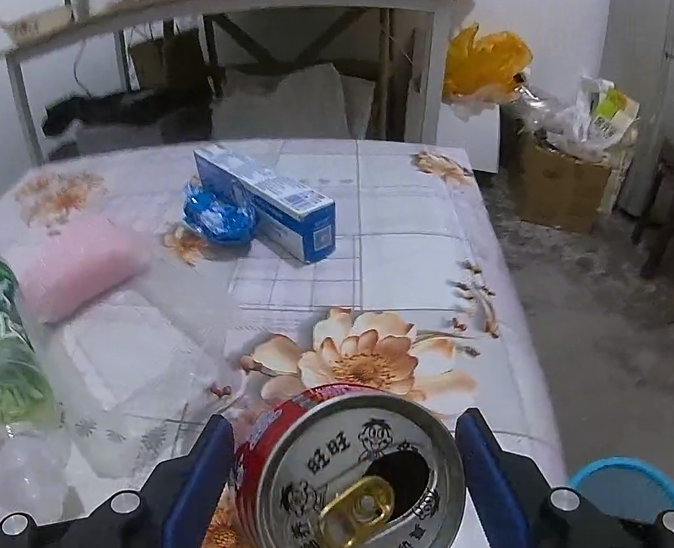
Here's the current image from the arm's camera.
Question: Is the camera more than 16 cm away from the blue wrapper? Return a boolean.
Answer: True

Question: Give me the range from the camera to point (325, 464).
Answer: Estimated at 9.9 cm.

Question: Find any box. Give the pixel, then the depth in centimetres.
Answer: (273, 205), 32.1 cm

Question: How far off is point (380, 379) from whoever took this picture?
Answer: It's 23.3 cm away.

